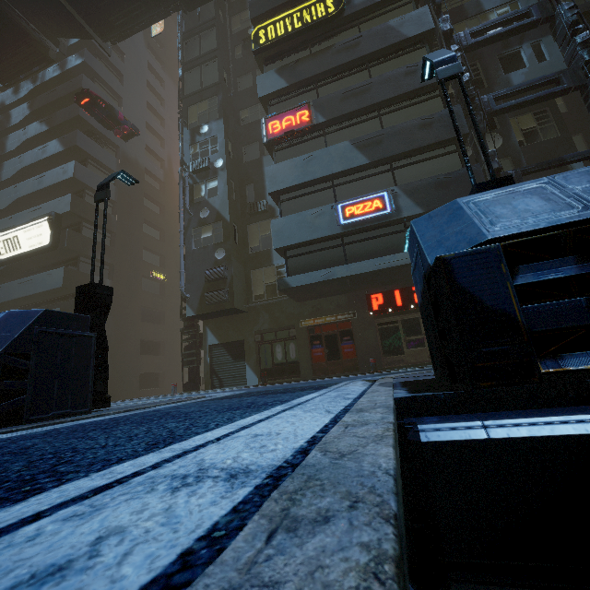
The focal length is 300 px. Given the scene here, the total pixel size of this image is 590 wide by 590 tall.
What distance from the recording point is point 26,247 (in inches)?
877

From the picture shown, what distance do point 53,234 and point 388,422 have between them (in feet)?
89.7

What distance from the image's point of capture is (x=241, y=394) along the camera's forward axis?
6953 millimetres

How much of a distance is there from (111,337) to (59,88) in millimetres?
22880

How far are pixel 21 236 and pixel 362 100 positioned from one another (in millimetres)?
25644

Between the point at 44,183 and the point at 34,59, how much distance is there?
11234 mm

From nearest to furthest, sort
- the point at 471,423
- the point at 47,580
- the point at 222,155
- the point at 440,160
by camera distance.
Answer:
the point at 47,580
the point at 471,423
the point at 440,160
the point at 222,155

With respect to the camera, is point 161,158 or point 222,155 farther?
point 161,158

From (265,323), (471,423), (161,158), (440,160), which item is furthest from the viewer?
(161,158)

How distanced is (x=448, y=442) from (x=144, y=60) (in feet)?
154

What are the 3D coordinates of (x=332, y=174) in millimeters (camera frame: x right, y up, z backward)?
(1741, 5611, -13758)

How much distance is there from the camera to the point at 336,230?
13.0 m

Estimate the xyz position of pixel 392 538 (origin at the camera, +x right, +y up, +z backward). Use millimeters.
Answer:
(147, -368, -446)

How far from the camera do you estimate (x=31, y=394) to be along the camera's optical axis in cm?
506

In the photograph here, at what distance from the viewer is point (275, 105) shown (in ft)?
52.8

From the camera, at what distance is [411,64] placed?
13.7 meters

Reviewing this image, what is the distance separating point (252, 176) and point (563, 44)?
53.1 feet

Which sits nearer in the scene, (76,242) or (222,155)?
(222,155)

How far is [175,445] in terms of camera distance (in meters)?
1.51

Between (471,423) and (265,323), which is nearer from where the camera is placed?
(471,423)

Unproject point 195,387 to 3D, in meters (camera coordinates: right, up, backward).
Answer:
(-5.63, -5.27, -16.77)

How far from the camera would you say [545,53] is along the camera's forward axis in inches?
589

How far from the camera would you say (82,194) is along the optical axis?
24219mm
